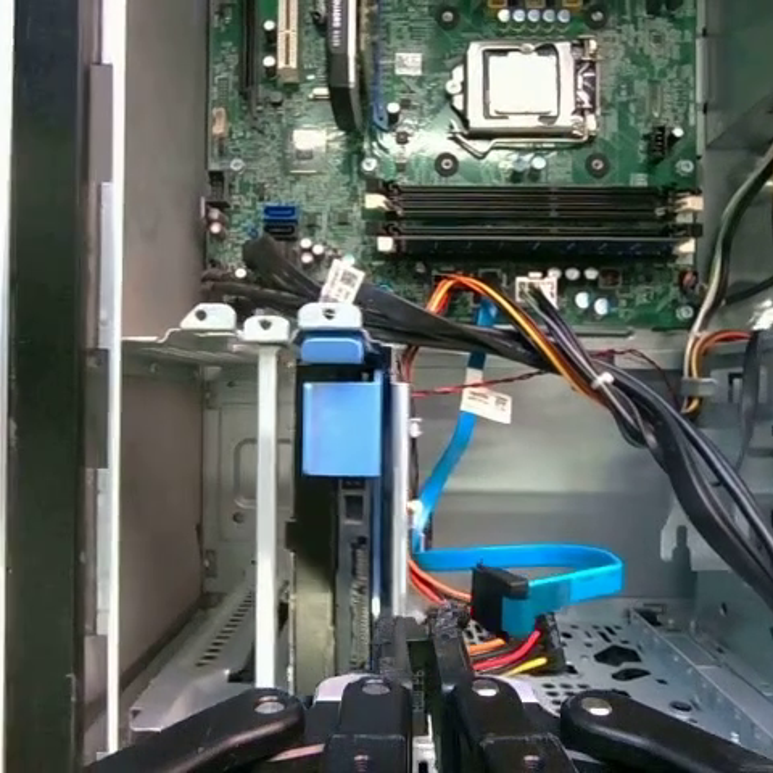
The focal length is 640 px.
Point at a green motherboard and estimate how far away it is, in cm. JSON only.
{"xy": [496, 108], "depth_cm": 31.1}
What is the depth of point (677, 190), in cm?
30.6
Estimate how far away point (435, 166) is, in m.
0.316
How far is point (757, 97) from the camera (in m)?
0.278
